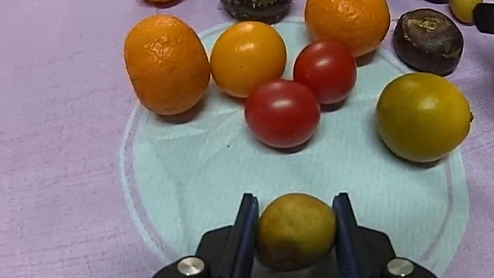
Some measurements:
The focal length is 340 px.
1. Sweeping a sheet leftward across the whole view, which ends up covered first: the yellowish fruit located at column 298, row 228 or the small orange located at column 165, row 57?
the yellowish fruit
2. If the arm reached for the image centre instead of the small orange located at column 165, row 57, which way would it be off from the small orange located at column 165, row 57, left or right?
right
